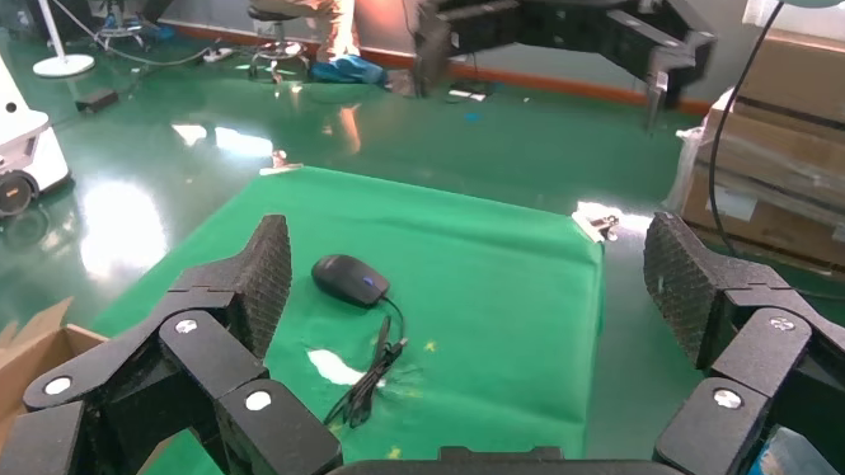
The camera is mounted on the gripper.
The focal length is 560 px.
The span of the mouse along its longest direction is 10 centimeters.
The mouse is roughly 5 centimeters across.
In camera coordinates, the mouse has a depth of 70 centimeters.
